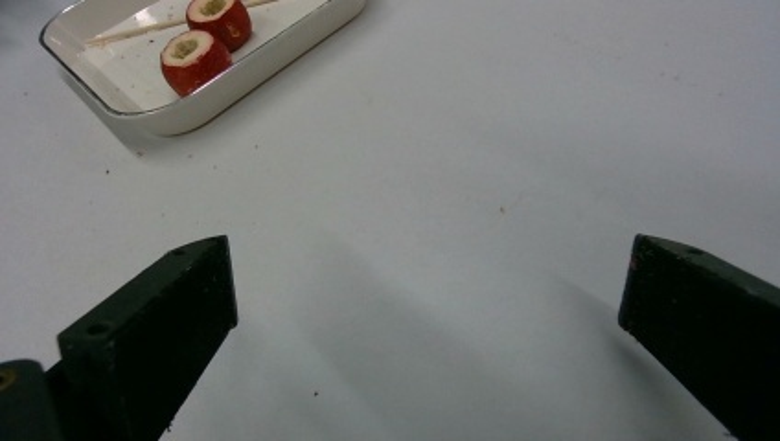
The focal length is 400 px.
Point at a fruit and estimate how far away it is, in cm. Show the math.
Location: (195, 59)
Opposite edges: (166, 76), (219, 40)
Size in pixels = sqrt((219 - 166)^2 + (76 - 40)^2) = 64 px
Physical size ≈ 2.8 cm
Depth = focal length * physical size / size in pixels = 400 * 2.8 / 64 = 17.5 cm
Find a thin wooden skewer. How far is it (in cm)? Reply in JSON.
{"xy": [102, 41], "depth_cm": 23.8}
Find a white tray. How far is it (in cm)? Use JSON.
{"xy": [114, 68], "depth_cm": 21.7}
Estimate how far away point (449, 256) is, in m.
0.122
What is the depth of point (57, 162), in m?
0.183
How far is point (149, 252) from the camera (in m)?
0.143
